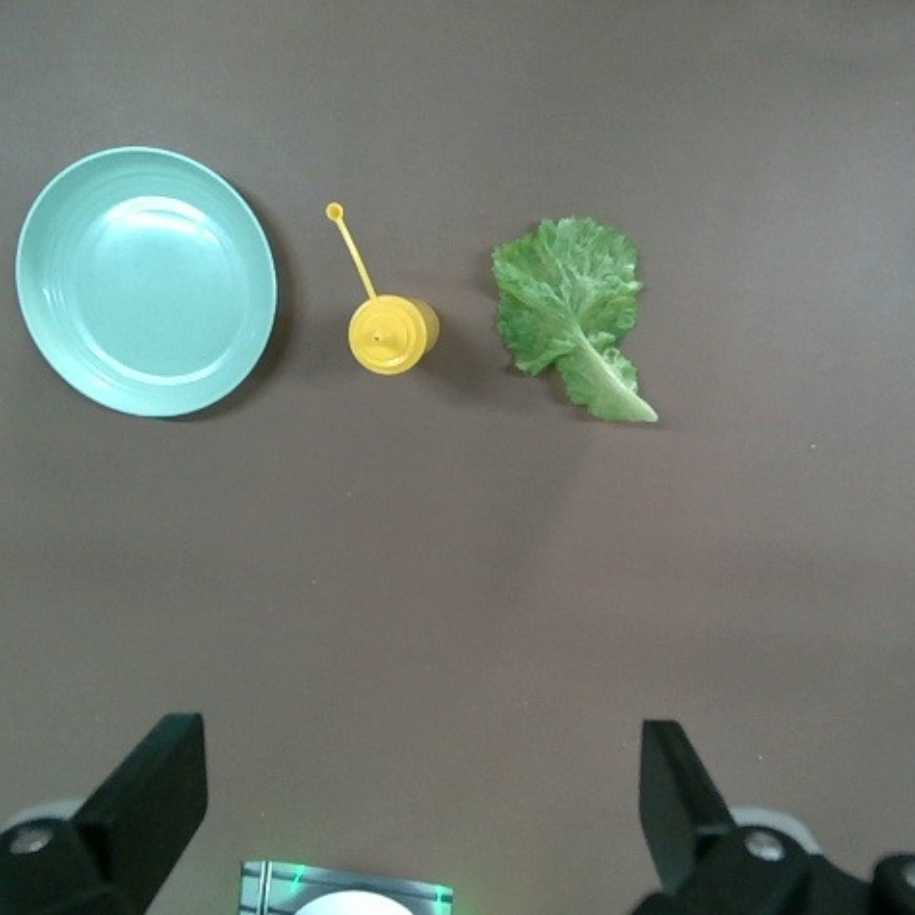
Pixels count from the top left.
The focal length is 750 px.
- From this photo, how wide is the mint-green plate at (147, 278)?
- Approx. 19.7 centimetres
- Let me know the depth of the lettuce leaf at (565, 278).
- Approx. 56.4 centimetres
